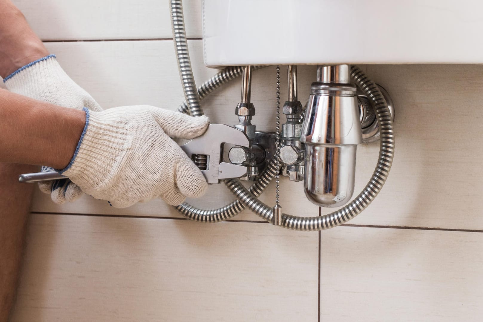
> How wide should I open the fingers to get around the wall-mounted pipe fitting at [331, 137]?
about 6.1 cm
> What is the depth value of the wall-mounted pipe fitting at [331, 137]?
about 51.0 cm
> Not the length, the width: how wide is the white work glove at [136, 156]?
about 10.5 cm
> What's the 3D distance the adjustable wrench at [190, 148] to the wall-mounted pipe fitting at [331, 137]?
about 17.2 cm
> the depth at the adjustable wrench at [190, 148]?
about 59.6 cm
